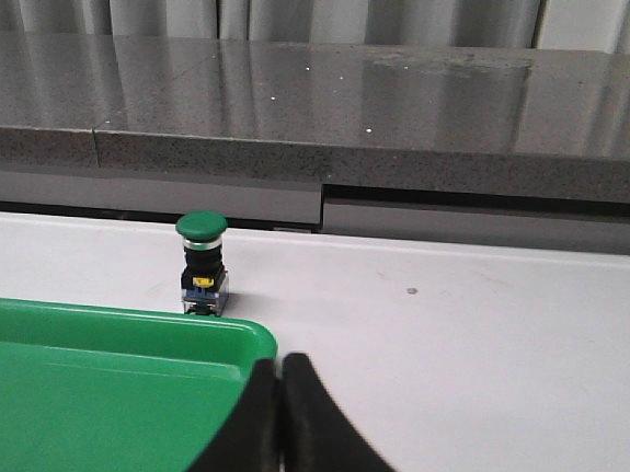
(1) Looking at the green button, how wide is it (centimetres)? Digits only.
Solution: 3.6
